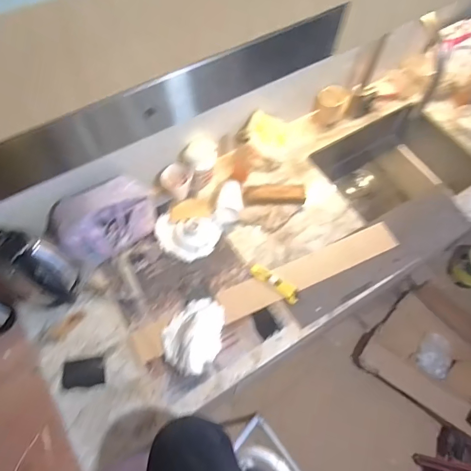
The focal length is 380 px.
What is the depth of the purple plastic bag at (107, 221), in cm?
97.4
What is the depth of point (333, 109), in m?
1.18
